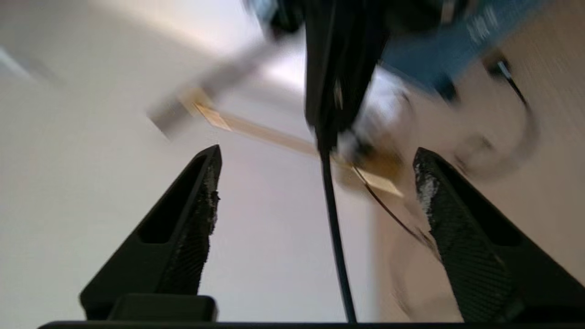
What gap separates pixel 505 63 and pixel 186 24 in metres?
0.633

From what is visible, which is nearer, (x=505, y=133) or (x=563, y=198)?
(x=563, y=198)

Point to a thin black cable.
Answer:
(335, 246)

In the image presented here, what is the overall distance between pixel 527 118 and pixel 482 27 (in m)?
0.196

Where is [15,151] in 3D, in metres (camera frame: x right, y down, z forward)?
(-0.427, -0.026, 0.453)

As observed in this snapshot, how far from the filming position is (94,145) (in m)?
0.505

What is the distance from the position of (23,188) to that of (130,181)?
140mm

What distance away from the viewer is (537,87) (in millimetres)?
413

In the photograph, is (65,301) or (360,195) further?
(360,195)

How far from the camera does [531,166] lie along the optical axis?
38.4cm

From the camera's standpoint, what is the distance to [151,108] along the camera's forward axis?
576 mm

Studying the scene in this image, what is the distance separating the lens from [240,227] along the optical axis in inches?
21.38

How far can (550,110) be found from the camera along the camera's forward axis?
0.386m

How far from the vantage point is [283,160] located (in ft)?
2.140

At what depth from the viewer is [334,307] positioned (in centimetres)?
54.0

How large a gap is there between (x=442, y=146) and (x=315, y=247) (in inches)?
12.04

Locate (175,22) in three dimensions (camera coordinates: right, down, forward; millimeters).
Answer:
(-264, -328, 665)

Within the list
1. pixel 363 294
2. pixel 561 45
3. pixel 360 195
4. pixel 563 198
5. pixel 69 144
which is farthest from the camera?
pixel 360 195
